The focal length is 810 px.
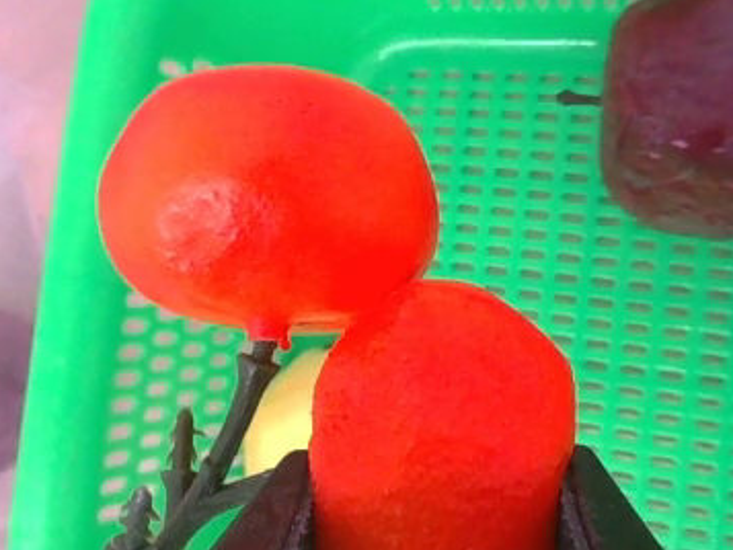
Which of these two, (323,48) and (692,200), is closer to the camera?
(692,200)

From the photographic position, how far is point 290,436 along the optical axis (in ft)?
0.80

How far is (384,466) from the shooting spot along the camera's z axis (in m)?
0.08

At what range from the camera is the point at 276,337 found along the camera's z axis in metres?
0.10

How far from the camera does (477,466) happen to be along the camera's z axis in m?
0.08

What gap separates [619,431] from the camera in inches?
10.01

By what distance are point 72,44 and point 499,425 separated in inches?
12.28

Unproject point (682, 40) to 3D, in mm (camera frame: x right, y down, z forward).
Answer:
(76, -57, 187)

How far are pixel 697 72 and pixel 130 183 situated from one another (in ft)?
0.47

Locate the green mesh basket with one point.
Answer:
[177,1]

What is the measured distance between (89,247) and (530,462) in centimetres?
16.0

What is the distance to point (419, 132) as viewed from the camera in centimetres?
28.2

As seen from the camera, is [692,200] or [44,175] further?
[44,175]

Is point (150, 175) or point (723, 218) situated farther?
point (723, 218)

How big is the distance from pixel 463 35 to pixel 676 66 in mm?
103

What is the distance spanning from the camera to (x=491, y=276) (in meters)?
0.27

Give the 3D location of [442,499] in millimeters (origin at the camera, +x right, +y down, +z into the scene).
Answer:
(8, 22, 81)

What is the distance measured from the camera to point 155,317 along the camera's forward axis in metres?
0.23
